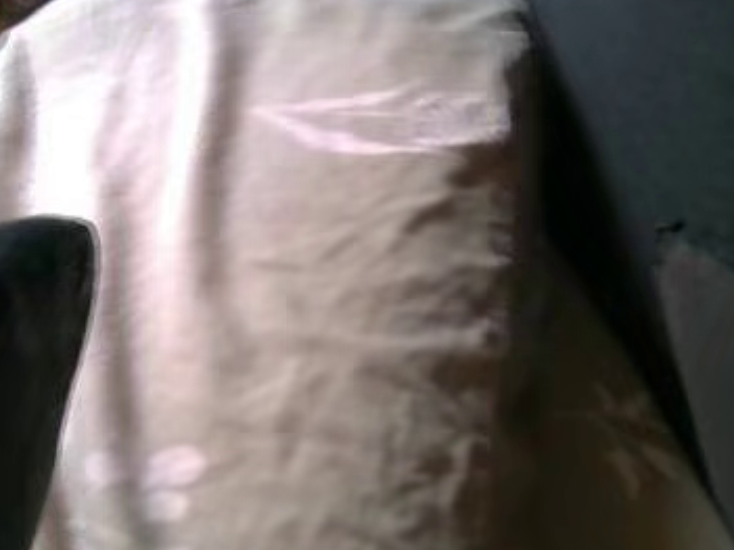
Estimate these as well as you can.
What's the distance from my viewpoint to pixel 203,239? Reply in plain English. That's 37.2cm.
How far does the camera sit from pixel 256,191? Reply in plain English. That's 40.0cm.
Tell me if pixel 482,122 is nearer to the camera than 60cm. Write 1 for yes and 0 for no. 1
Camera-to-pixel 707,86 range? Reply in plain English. Roughly 40.5cm from the viewpoint.
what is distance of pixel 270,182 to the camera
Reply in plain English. It's roughly 40.4cm from the lens.
